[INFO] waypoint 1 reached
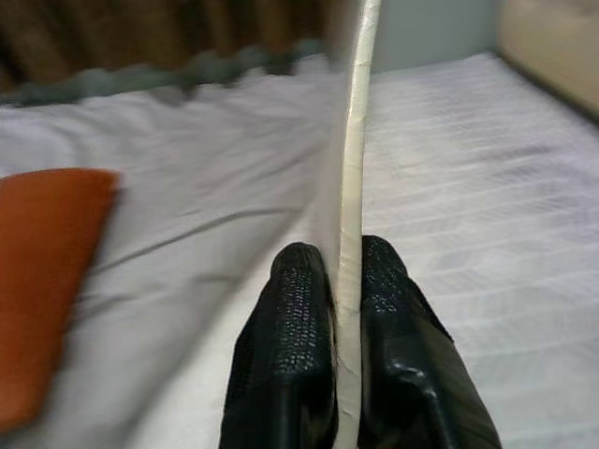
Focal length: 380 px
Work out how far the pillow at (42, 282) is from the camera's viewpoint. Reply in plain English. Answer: 0.394 m, roughly.
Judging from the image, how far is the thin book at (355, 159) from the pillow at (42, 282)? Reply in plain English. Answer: I get 0.435 m.
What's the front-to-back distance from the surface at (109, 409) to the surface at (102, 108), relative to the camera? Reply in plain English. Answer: About 0.639 m further away.
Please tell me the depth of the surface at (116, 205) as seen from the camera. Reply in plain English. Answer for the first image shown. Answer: Maybe 0.661 m.
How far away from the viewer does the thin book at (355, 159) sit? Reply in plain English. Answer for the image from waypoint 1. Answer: Around 0.075 m.
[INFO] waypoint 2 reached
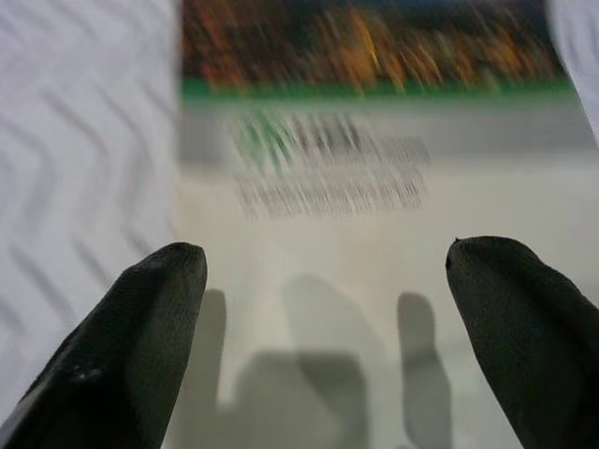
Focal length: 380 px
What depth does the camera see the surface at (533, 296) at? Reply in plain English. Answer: It's roughly 0.067 m from the lens.
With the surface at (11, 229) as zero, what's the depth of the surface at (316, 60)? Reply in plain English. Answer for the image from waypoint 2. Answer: by 0.032 m
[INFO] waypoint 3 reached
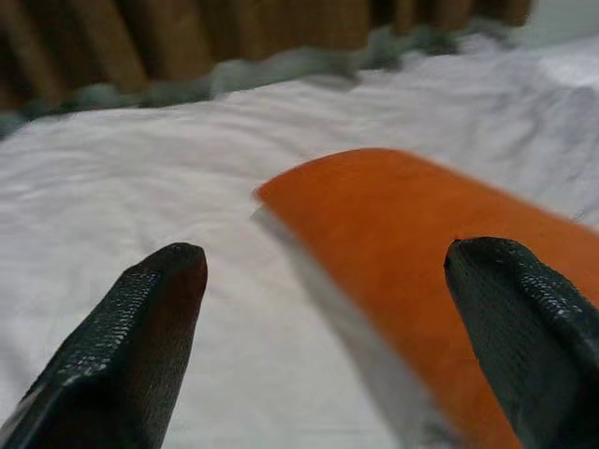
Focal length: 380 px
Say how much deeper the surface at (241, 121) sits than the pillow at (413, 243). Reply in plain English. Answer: 0.502 m, approximately.
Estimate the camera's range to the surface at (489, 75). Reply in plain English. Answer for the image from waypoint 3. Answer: About 0.856 m.
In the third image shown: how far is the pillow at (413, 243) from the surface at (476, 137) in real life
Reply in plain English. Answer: I get 0.436 m.
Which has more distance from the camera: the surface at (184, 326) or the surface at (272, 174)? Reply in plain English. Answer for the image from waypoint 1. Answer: The surface at (272, 174) is deeper.
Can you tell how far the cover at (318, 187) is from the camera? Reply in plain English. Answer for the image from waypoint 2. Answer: About 0.159 m from the camera.
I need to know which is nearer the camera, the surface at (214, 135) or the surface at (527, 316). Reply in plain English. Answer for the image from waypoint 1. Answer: Closer: the surface at (527, 316)
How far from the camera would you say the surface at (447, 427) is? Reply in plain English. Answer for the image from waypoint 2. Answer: 0.138 m.
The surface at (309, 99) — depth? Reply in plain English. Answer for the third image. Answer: I'd estimate 0.868 m.
